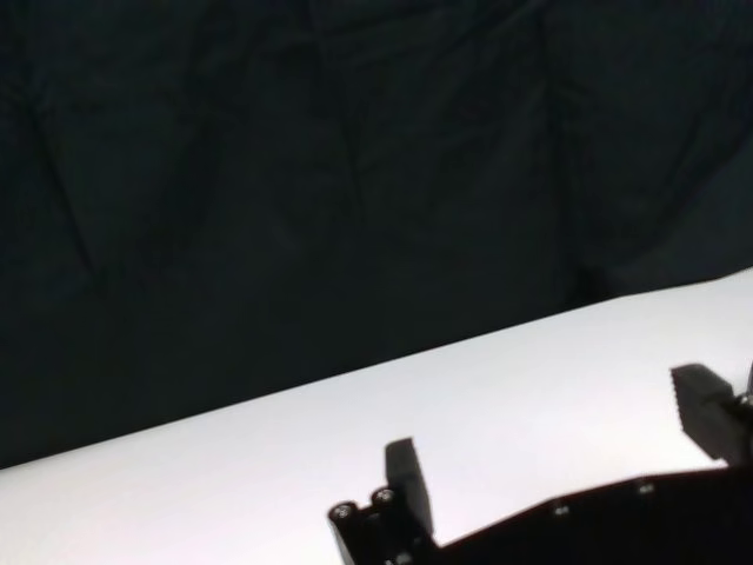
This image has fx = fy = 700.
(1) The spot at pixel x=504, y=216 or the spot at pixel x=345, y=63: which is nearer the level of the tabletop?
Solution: the spot at pixel x=504, y=216
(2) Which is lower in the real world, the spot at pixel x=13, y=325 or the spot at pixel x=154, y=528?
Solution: the spot at pixel x=154, y=528
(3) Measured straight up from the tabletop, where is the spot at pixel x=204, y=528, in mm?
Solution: 0 mm
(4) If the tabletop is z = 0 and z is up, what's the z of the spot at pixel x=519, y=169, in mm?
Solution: 131 mm
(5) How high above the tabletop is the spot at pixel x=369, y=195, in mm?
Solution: 147 mm
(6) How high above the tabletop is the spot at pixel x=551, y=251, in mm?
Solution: 54 mm
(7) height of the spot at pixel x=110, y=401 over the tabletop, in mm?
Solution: 39 mm
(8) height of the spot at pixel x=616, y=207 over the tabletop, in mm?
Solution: 77 mm
